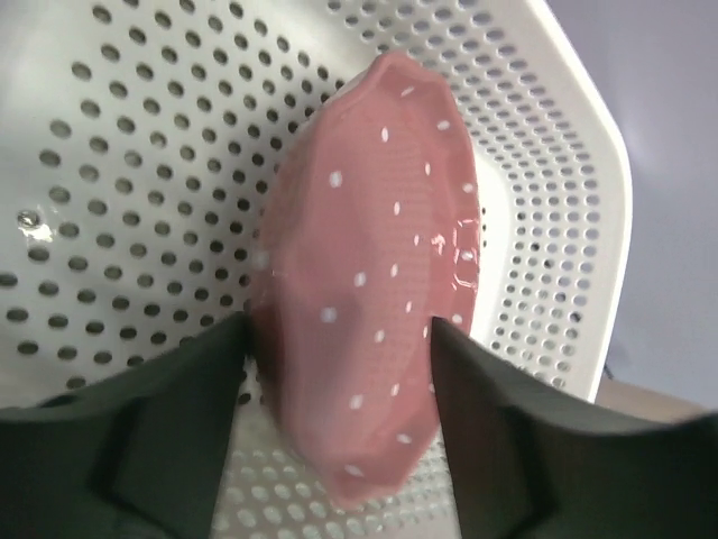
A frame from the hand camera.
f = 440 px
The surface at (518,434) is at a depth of 0.069 m.
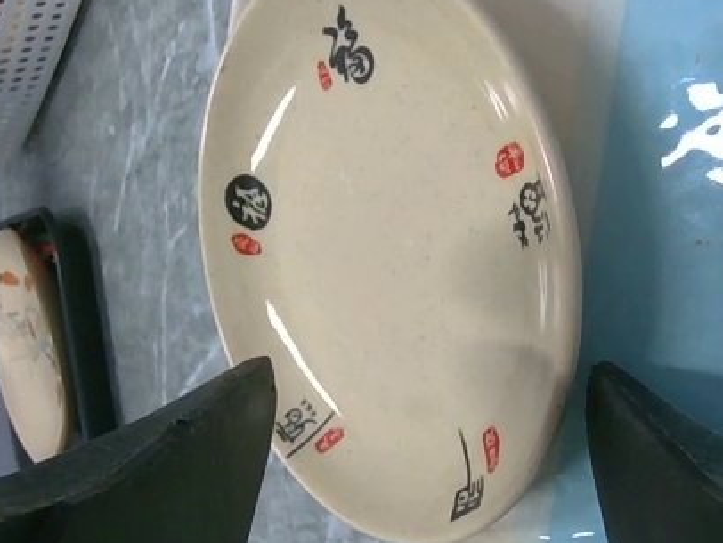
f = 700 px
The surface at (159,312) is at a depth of 0.451 m.
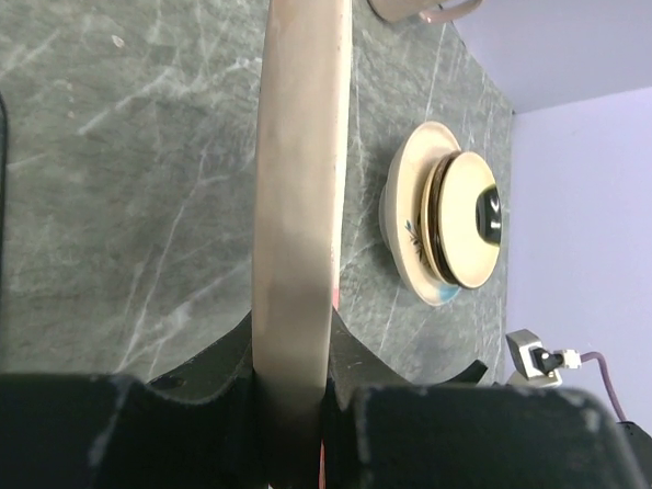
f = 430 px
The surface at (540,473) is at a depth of 0.030 m.
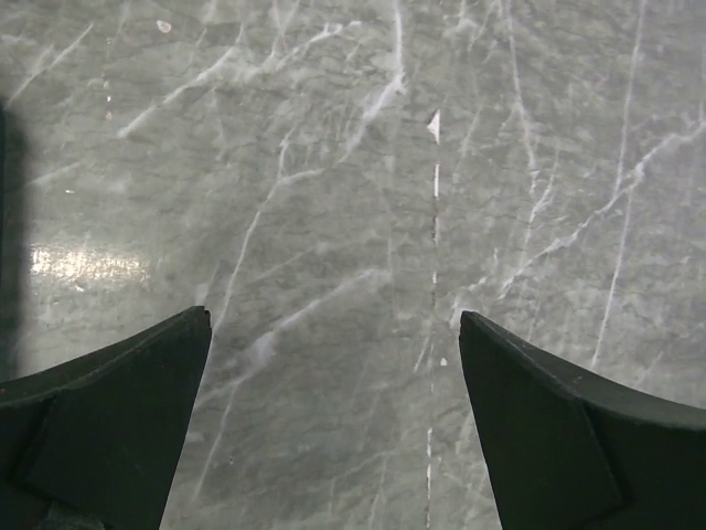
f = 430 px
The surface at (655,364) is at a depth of 0.384 m.
